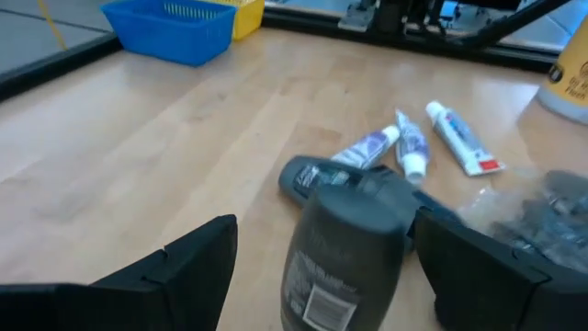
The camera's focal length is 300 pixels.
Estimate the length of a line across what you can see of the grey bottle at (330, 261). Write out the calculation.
Actual size ≈ 3.8 cm
Endpoints: (287, 252), (399, 276)
Apparent size = √((399 - 287)² + (276 - 252)²) = 115 px
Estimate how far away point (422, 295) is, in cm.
18.0
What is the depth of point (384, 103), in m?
0.36
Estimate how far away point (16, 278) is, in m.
0.17
